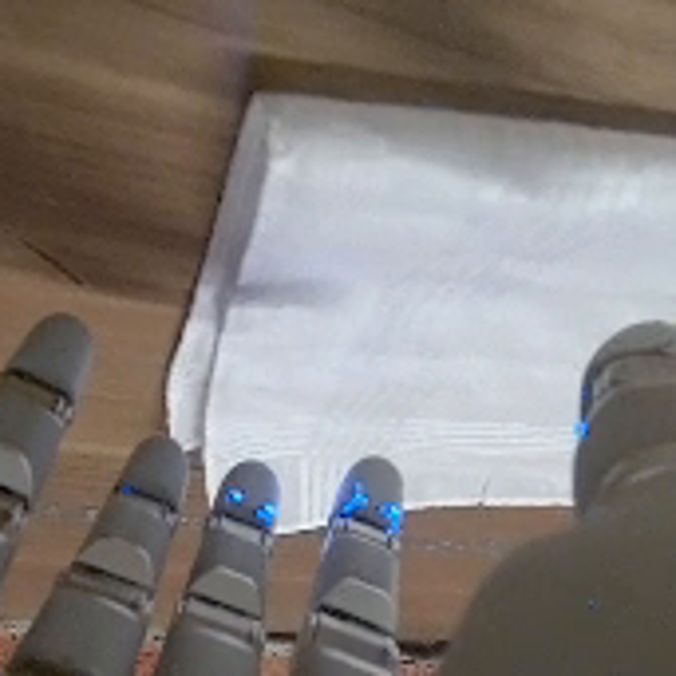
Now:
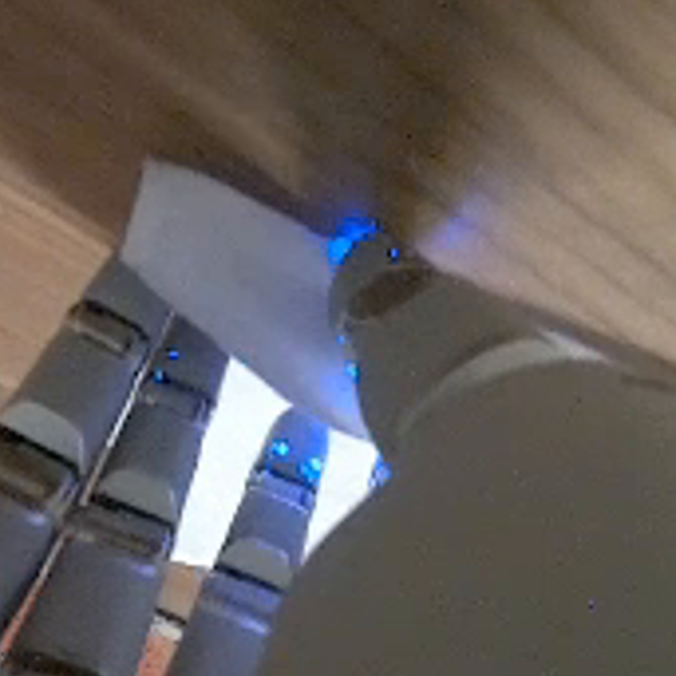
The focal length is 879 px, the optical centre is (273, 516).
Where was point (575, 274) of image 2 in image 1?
[565, 135]
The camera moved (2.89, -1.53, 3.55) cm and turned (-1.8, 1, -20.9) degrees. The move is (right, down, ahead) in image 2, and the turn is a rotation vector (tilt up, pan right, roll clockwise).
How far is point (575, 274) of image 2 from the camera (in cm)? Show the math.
Same point in image 1: (565, 135)
Lens distortion: small, but non-square pixels can throw off triangulation
Estimated depth ≈ 13.2 cm
